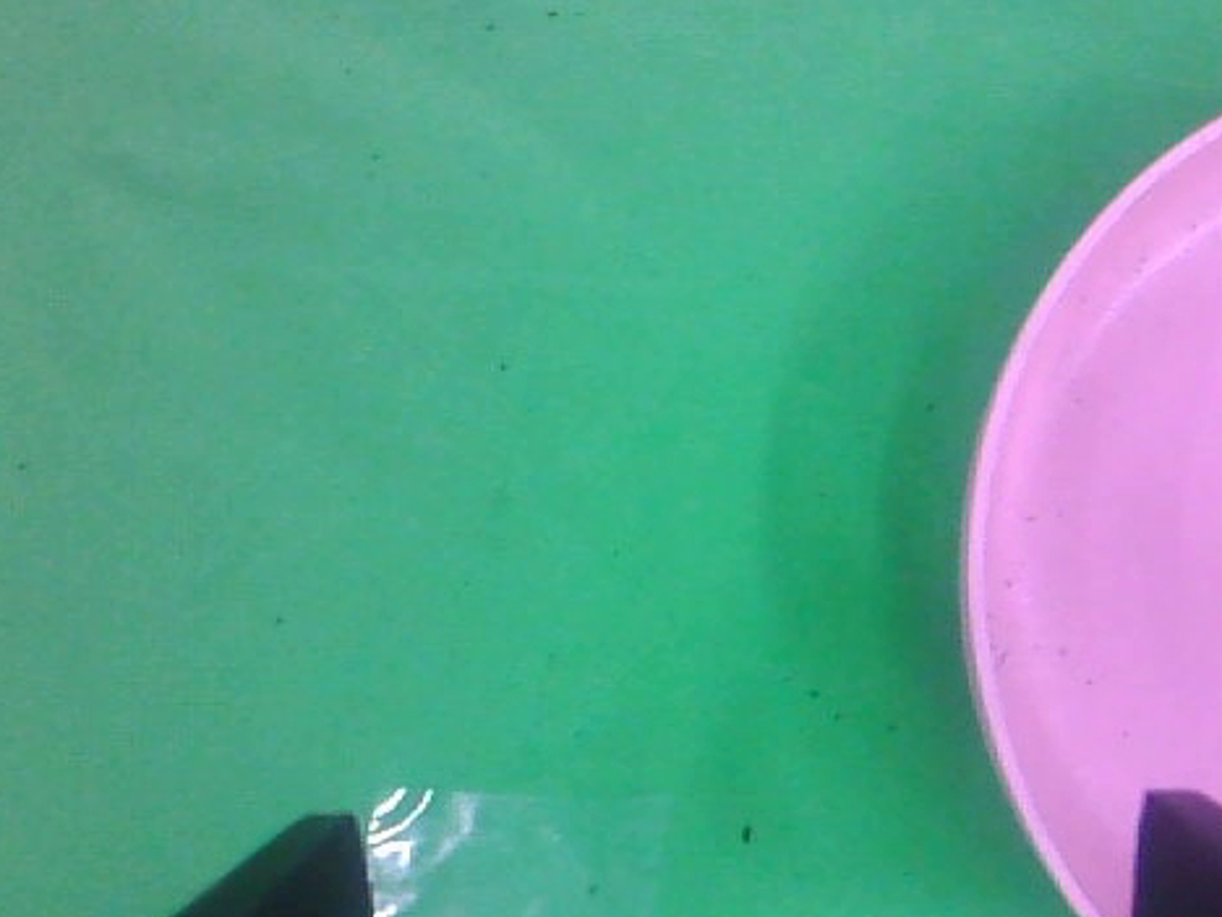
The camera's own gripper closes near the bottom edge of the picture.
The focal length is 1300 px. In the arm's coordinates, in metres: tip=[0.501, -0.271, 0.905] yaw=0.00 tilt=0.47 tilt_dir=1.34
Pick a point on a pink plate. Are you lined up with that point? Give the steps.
Pink plate: pixel (1220, 367)
Spot straight below the gripper: (639, 769)
Offset right in the picture ≈ 0.125 m
Offset up in the picture ≈ 0.086 m
Picture right, in the arm's axes = (cos(yaw), sin(yaw)) = (cos(0.00), sin(0.00)) = (1.000, 0.000)
Picture up, in the arm's axes = (-sin(yaw), cos(yaw)) = (0.000, 1.000)
Move = offset right × picture right + offset up × picture up = 0.125 × (1.000, 0.000) + 0.086 × (0.000, 1.000) = (0.125, 0.086) m
Target = tip + move = (0.501, -0.271) + (0.125, 0.086) = (0.626, -0.185) m
Distance to move = √(0.125² + 0.086²) = 0.152 m
Lined up (within 0.02 m)? 0.152 ≥ 0.02, so no
